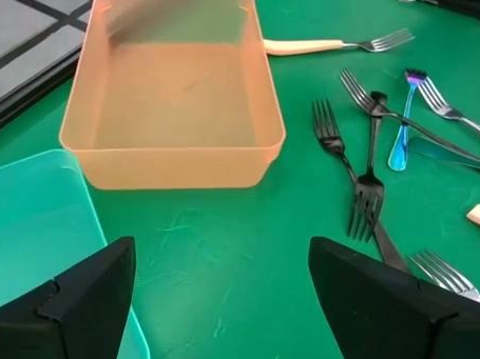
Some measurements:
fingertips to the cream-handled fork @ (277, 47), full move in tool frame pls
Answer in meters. Right 0.101 m, up 0.082 m and forward 0.380 m
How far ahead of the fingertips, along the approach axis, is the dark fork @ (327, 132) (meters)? 0.269 m
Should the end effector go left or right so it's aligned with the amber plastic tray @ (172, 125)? Left
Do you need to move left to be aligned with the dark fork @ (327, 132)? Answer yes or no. No
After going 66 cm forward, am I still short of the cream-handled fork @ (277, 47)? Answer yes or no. No
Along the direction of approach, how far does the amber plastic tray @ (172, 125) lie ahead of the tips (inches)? 11.0 in
